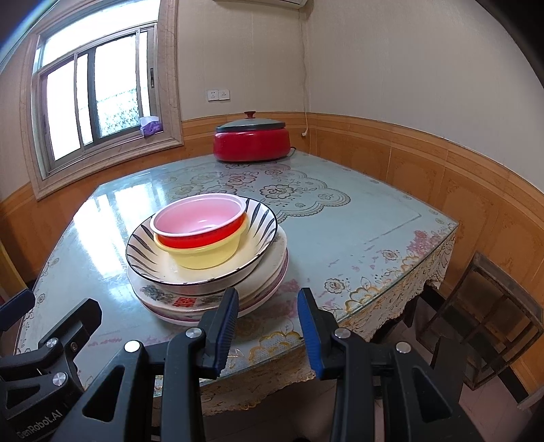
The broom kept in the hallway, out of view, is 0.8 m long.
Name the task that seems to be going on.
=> Stacking or unstacking bowls
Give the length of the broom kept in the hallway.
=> 0.8 m
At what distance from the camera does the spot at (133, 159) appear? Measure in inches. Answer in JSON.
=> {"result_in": 49}
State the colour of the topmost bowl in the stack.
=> Pink
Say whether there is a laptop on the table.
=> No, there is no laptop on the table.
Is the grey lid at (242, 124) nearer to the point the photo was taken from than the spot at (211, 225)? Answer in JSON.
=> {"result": false}
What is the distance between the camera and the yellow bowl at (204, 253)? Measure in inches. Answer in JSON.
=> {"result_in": 8}
